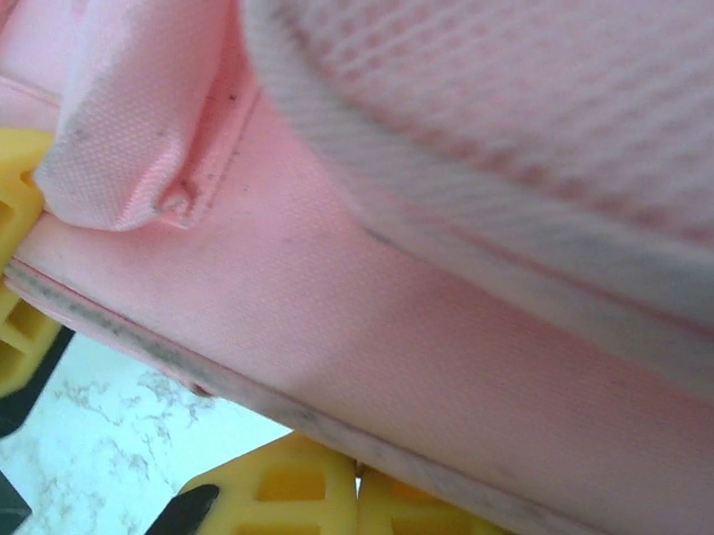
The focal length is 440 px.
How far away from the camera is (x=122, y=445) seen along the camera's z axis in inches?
11.74

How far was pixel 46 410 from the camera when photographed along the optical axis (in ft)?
1.256

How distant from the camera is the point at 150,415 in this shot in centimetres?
28.1

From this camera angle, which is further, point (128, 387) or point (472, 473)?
point (128, 387)

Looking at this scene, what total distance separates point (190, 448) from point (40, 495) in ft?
0.756

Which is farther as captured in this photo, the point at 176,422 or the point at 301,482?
the point at 176,422

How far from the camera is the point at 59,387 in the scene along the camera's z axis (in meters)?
0.369

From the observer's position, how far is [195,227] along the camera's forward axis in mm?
77

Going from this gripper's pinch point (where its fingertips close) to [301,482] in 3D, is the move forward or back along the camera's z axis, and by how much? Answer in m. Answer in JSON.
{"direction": "back", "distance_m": 0.023}

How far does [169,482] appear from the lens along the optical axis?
26.1cm

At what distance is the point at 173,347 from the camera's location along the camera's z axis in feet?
0.249

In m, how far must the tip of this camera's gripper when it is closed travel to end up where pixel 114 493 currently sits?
0.292

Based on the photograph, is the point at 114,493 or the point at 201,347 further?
the point at 114,493

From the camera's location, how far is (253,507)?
59 millimetres

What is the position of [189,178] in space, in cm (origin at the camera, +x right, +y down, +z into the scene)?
(-3.0, -1.6, 7.8)

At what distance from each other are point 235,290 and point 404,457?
0.124ft

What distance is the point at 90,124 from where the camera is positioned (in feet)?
0.230

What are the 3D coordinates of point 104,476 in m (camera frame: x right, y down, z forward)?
(-0.182, 0.150, 0.309)

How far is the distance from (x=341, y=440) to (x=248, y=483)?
0.050ft

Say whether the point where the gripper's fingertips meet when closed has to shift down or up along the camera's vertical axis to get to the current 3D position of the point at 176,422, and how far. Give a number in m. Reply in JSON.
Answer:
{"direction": "down", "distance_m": 0.058}

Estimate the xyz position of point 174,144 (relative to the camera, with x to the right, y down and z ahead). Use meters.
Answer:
(-0.031, -0.021, 0.074)

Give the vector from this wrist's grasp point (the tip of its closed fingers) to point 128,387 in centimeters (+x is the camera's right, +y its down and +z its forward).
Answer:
(-16.1, 4.8, 20.7)

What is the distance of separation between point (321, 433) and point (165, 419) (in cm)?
24.3
